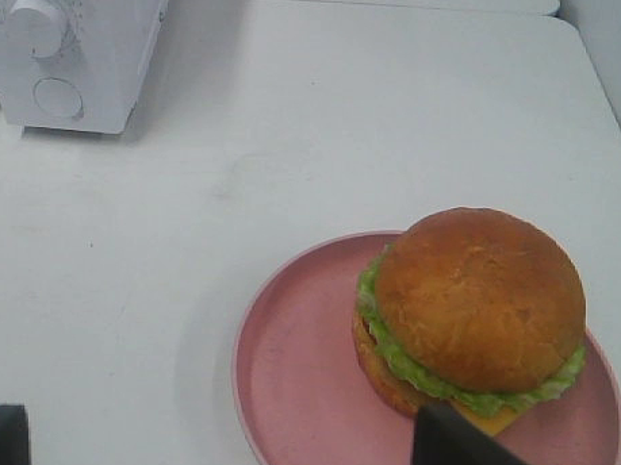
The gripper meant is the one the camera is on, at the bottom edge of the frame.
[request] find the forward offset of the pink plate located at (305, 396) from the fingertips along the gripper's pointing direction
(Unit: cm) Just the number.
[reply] 23.0
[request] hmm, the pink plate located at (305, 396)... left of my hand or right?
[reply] right
